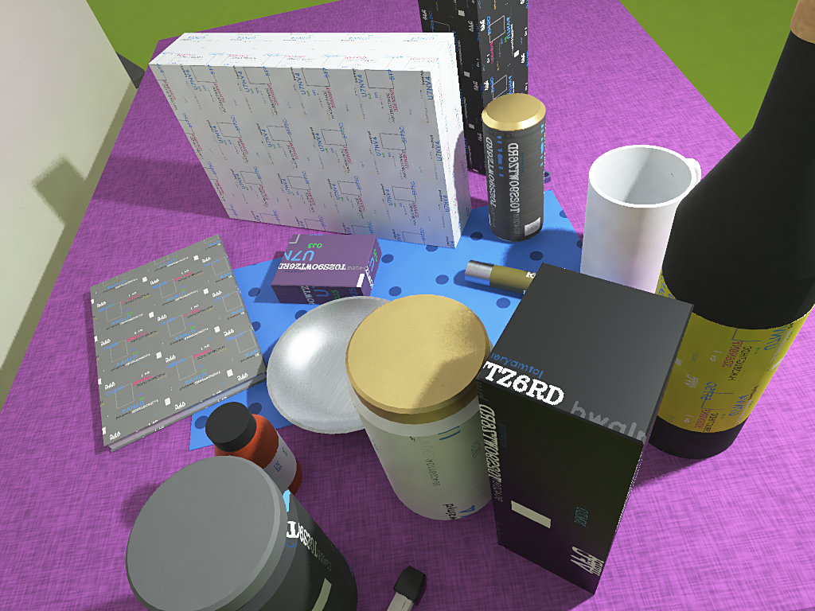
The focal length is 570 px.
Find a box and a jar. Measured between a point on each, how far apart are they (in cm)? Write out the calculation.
Box: pixel (574, 414), depth ≈ 20.9 cm
Jar: pixel (233, 546), depth ≈ 25.7 cm
Offset in the image plane ≈ 15.7 cm
Depth offset = 25.7 - 20.9 = 4.8 cm
Straight-line distance = √(offset in the image plane² + depth offset²) = √(15.7² + 4.8²) = 16.4 cm
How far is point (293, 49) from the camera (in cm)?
49.0
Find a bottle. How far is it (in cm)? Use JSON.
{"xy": [252, 442], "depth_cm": 37.6}
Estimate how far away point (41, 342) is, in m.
0.584
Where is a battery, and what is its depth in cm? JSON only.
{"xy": [498, 276], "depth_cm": 51.2}
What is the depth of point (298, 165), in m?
0.556
